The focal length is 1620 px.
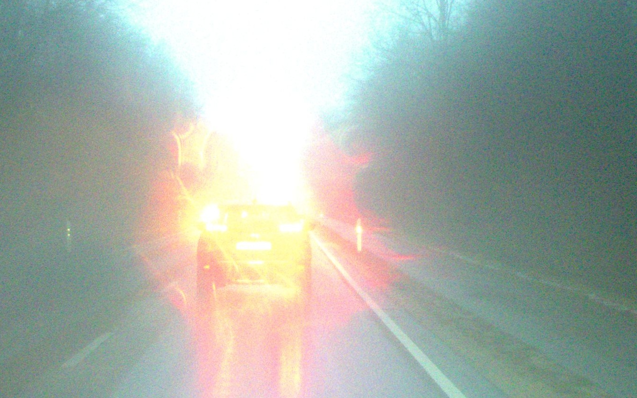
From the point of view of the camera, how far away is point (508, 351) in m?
17.2

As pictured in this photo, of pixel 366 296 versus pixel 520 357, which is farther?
pixel 366 296

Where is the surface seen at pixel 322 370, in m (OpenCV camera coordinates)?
(0.05, 2.49, 23.56)

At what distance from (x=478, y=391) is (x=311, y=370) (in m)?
11.0

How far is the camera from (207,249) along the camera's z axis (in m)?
23.4

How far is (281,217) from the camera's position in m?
23.5

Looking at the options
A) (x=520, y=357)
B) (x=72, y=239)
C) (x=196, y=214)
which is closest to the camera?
(x=520, y=357)

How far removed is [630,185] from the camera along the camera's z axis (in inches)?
1719

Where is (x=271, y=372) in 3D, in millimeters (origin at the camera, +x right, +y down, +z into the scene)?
(-677, 2499, 23312)

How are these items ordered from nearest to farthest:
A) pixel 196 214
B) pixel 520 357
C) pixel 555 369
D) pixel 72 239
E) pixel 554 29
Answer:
pixel 555 369
pixel 520 357
pixel 196 214
pixel 554 29
pixel 72 239

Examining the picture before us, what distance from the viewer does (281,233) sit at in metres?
23.4

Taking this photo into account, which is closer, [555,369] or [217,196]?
[555,369]

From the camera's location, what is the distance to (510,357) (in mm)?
16647

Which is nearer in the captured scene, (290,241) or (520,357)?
(520,357)

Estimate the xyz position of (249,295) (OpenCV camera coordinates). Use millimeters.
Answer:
(-1007, 1387, 23378)

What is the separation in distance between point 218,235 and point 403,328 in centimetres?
441

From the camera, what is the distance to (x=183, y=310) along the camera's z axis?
2330 centimetres

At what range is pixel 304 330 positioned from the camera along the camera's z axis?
918 inches

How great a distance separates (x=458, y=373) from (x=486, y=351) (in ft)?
11.2

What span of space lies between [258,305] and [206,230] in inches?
52.1

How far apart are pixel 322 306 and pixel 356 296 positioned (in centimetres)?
54

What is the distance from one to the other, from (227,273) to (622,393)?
412 inches

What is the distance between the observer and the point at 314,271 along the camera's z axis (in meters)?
23.5
